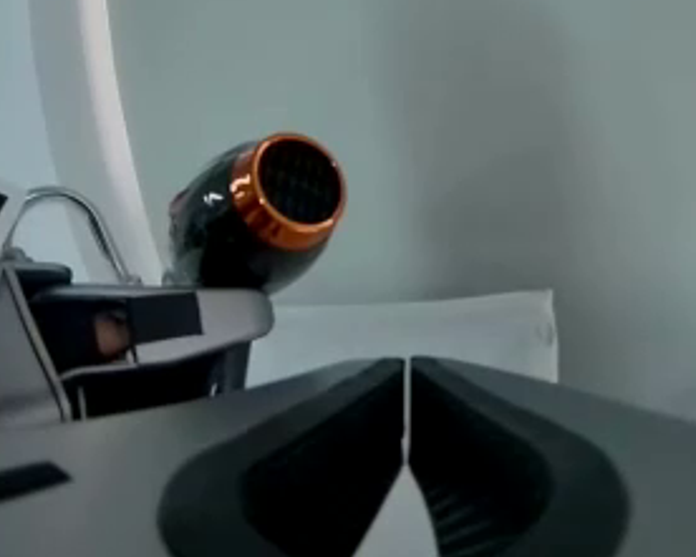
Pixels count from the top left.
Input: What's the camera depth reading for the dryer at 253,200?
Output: Approximately 16.1 centimeters.
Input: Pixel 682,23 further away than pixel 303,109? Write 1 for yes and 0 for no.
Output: 0
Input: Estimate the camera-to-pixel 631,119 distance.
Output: 33.9 centimeters from the camera.
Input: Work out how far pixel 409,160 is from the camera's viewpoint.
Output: It's 47.6 centimeters away.
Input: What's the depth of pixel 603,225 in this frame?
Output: 41.1 centimeters, roughly.
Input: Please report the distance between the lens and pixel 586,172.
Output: About 39.1 centimeters from the camera.
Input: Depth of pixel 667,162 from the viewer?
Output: Looks like 34.3 centimeters.
